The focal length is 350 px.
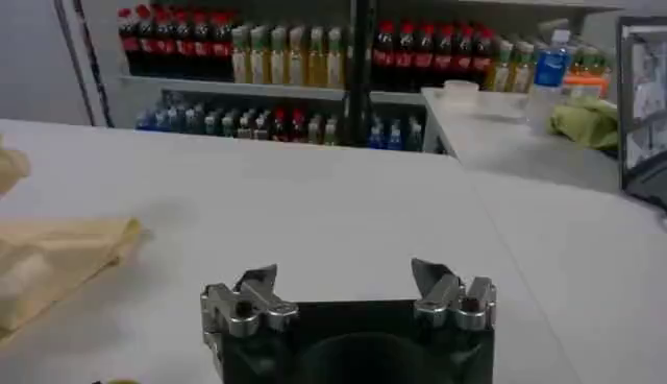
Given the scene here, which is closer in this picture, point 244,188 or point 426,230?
point 426,230

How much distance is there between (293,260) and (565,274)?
0.29 meters

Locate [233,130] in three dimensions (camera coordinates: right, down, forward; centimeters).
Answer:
(-42.9, -28.0, 142.7)

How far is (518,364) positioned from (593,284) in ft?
0.50

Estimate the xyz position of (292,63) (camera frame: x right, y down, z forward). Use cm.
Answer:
(-17.0, -50.8, 129.2)

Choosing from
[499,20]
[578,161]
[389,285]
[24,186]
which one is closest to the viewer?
[389,285]

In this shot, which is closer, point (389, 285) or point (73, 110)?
point (389, 285)

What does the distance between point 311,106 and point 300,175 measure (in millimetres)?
1045

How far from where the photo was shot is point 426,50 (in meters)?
1.25

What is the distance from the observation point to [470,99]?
1004 mm

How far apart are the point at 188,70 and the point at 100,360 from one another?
1.32 metres

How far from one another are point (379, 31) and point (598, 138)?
2.626ft

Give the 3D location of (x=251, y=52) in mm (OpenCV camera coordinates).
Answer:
(-324, -548, 1293)

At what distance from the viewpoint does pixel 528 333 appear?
0.962 feet

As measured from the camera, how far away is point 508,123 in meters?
0.84

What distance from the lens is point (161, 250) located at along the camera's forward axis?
0.36 m

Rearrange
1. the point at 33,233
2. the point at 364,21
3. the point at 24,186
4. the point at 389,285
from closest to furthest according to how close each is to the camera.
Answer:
the point at 389,285
the point at 33,233
the point at 24,186
the point at 364,21

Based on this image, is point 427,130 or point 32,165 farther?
point 427,130

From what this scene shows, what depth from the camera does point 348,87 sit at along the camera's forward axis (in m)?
1.24

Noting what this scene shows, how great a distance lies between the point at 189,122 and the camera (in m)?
1.41

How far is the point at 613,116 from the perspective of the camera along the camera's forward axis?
0.73 m

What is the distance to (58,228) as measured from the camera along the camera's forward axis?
383mm

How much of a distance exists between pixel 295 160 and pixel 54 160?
1.243ft
